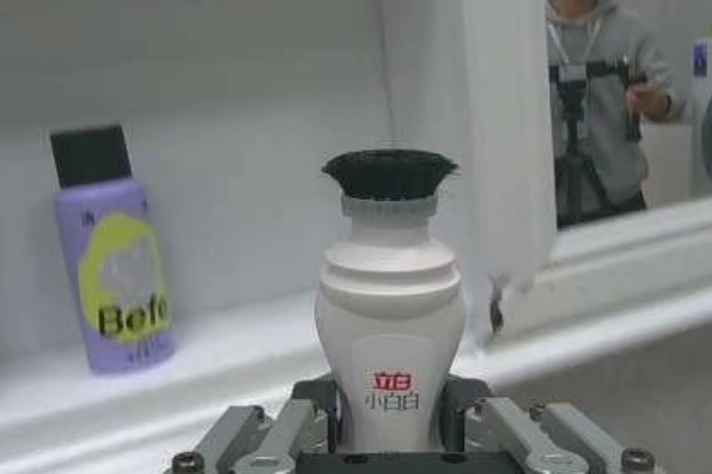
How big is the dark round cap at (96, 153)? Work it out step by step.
Real span ~ 3.2 cm
Endpoints: (55, 161), (124, 149)
Span in pixels = sqrt((124 - 55)**2 + (161 - 149)**2) = 70 px
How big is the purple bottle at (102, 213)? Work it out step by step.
Real span ~ 12.0 cm
Endpoints: (86, 130), (134, 369)
Span in pixels = sqrt((134 - 86)**2 + (369 - 130)**2) = 244 px
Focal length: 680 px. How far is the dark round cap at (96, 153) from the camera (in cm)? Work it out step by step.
Distance = focal length * real span / span in pixels = 680 * 3.2 / 70 = 31.1 cm
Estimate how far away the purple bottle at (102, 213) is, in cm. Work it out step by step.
Distance = focal length * real span / span in pixels = 680 * 12.0 / 244 = 33.4 cm
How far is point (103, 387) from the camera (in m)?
0.327
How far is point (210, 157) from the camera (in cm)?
40.3
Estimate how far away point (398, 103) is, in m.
0.420
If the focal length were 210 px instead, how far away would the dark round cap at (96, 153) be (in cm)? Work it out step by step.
Distance = focal length * real span / span in pixels = 210 * 3.2 / 70 = 9.6 cm
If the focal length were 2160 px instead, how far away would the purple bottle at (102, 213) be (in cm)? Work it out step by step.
Distance = focal length * real span / span in pixels = 2160 * 12.0 / 244 = 106.2 cm
